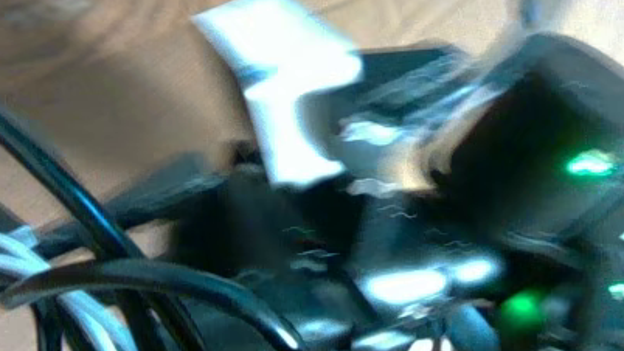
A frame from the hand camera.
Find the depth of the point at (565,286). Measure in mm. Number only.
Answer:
195
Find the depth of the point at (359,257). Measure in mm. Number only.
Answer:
171
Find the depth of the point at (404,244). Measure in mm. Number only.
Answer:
181
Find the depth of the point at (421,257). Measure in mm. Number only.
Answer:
181
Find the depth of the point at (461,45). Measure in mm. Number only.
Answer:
798
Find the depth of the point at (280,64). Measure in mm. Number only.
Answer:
123
